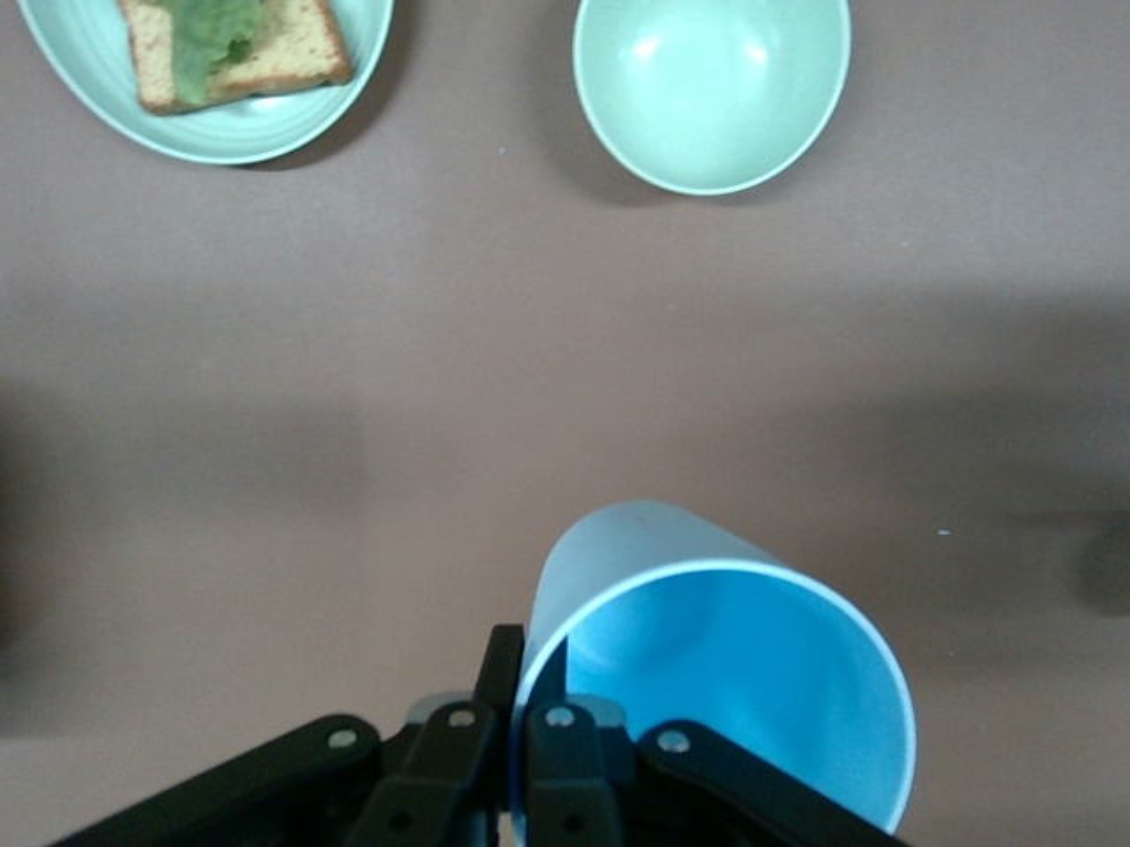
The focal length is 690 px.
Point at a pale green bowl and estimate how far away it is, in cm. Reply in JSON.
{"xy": [712, 90], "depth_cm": 38.0}
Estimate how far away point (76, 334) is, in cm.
42.5
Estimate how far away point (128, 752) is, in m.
0.509
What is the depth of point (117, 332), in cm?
42.5
